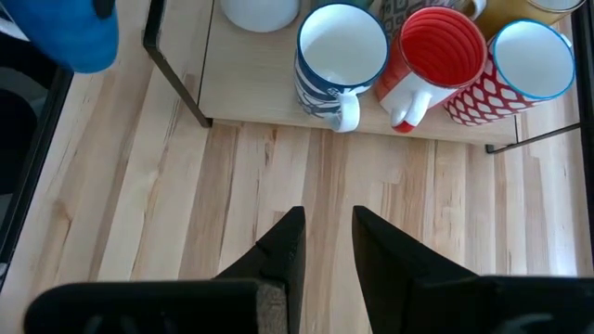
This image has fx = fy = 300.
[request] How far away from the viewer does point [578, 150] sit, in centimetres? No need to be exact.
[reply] About 44 centimetres.
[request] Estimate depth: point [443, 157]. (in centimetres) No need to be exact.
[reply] That's 42 centimetres.
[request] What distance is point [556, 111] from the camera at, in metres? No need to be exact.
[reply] Close to 0.45 metres.
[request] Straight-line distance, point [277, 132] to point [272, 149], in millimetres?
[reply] I get 25 millimetres.
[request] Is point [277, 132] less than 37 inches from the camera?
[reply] yes
